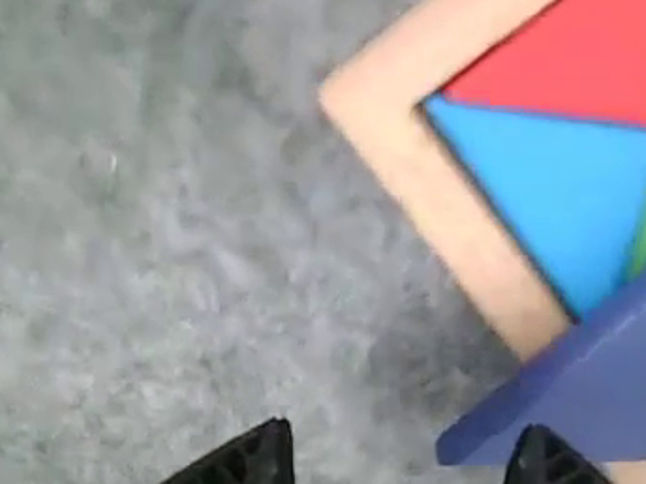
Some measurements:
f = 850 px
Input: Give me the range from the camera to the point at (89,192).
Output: 14.1 centimetres
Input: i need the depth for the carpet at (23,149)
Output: 13.8 centimetres
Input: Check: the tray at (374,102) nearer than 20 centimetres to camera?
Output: yep
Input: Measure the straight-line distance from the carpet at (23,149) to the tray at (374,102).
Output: 5.6 centimetres
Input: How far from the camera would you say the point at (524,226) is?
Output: 13.9 centimetres
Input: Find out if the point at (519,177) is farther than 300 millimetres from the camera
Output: nope
